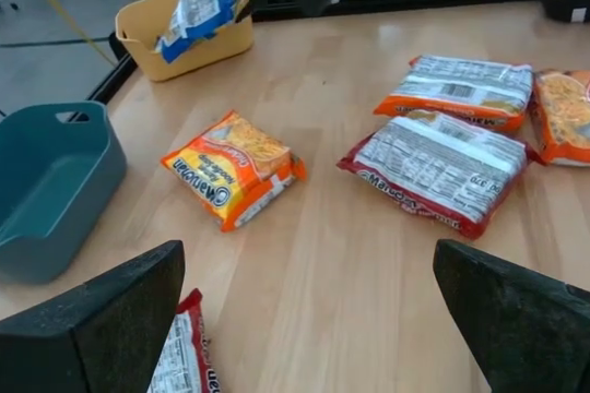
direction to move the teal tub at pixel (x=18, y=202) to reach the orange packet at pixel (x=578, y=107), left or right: right
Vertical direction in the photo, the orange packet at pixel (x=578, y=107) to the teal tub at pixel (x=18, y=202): down.
